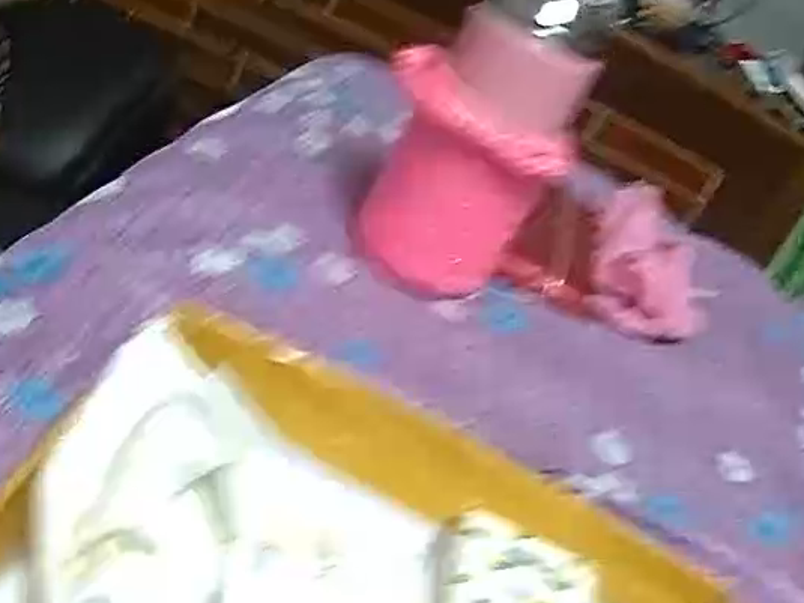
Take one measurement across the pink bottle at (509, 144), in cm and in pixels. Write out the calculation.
Actual span ≈ 8.1 cm
Opposite edges: (411, 117), (573, 162)
Span in pixels = √((573 − 411)² + (162 − 117)²) = 168 px
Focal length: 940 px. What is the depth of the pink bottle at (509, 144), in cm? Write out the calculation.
Distance = focal length × actual span / span in pixels = 940 × 8.1 / 168 = 45.3 cm
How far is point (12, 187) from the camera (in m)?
0.984
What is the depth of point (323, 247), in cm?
46.0
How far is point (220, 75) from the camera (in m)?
1.249
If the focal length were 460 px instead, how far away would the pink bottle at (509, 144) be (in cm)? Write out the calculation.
Distance = focal length × actual span / span in pixels = 460 × 8.1 / 168 = 22.2 cm
